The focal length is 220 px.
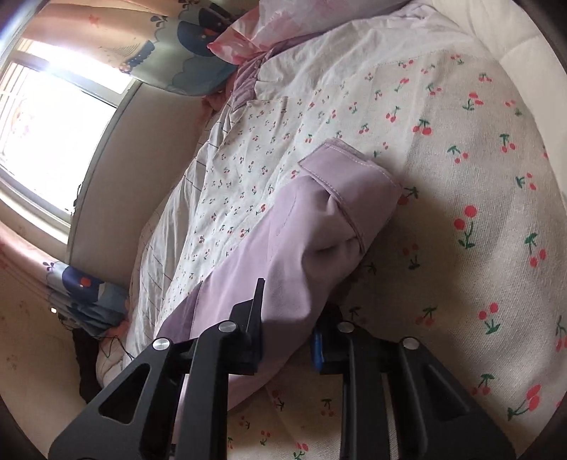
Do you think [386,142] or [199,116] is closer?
[386,142]

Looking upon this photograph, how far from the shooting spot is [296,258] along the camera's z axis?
0.286 ft

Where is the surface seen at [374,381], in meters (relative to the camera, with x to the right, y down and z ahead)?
(0.027, 0.045, 0.050)

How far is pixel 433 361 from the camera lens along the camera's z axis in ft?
0.169

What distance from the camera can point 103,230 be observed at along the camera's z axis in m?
0.699

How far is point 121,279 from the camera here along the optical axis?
780 millimetres

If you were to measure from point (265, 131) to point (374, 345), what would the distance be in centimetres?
33.0

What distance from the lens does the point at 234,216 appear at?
0.968 feet

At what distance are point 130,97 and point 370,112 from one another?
91.8 cm

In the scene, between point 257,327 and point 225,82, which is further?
point 225,82

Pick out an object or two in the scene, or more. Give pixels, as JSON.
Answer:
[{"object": "pink pillow", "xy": [269, 25]}]

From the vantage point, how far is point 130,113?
2.012 feet

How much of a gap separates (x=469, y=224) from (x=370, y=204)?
0.049 m

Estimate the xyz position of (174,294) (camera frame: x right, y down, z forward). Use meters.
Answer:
(-0.222, 0.130, 0.393)

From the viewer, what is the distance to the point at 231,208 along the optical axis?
1.035 feet

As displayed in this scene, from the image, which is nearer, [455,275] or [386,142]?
[455,275]

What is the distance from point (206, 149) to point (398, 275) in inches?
18.63

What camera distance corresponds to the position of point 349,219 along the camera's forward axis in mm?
87
